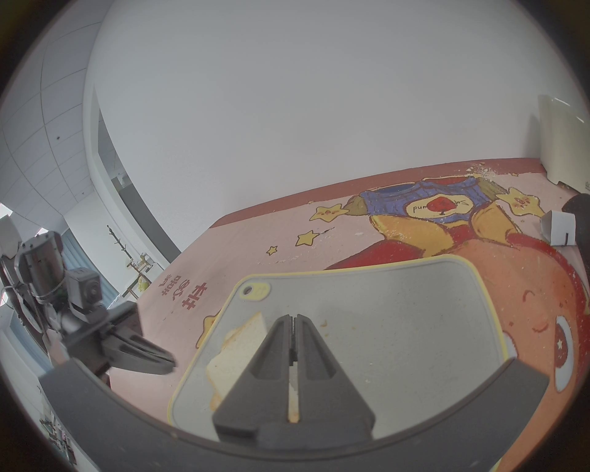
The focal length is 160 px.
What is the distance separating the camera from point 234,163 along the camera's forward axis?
0.46 metres

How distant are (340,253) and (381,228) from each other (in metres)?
0.06

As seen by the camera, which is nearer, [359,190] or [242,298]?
[242,298]

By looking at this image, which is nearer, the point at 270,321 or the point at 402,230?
the point at 270,321

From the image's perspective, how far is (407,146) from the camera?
0.860 feet

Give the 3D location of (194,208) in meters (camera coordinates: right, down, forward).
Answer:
(-0.484, -0.137, 0.690)

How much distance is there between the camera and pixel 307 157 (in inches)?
14.54

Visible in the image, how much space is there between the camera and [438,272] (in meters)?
0.10

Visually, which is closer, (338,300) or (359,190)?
(338,300)

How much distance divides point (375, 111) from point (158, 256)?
293.0cm

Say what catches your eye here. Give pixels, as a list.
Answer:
- bread [236,362]
- small white block [559,226]

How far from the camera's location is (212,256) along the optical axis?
33.4 cm

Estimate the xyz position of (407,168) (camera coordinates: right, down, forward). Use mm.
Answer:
(250, -150, 289)

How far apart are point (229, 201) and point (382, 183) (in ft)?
1.66

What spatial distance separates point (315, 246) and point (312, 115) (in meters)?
0.30

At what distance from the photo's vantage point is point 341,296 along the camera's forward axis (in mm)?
132

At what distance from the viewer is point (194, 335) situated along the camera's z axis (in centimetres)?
16.1

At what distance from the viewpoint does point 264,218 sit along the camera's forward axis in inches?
15.25
